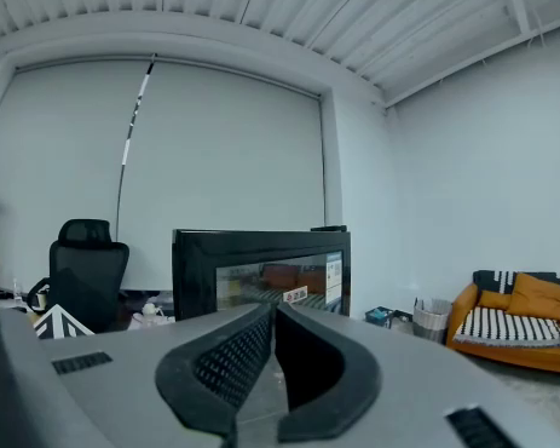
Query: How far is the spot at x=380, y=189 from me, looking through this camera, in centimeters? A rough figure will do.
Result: Approximately 183 centimeters.
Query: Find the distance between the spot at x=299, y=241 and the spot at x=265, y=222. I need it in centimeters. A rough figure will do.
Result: Approximately 112 centimeters.
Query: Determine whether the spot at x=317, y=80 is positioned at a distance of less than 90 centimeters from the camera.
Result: No.
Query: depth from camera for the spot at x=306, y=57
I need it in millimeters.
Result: Approximately 1440 millimeters.
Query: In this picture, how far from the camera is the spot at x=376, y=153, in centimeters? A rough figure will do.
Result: Approximately 186 centimeters.
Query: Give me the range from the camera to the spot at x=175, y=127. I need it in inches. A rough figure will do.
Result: Approximately 47 inches.
